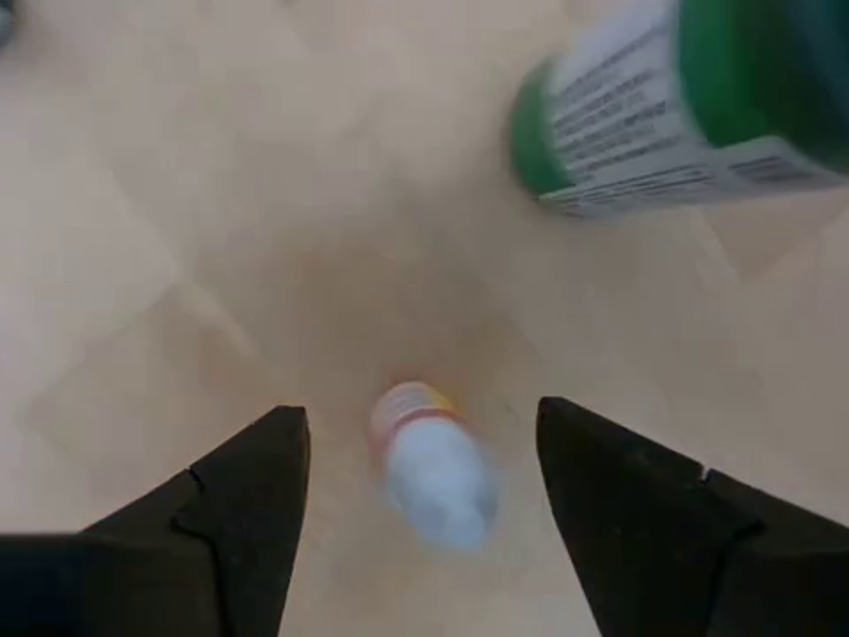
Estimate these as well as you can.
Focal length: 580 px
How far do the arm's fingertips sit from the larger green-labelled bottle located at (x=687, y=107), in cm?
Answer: 6.6
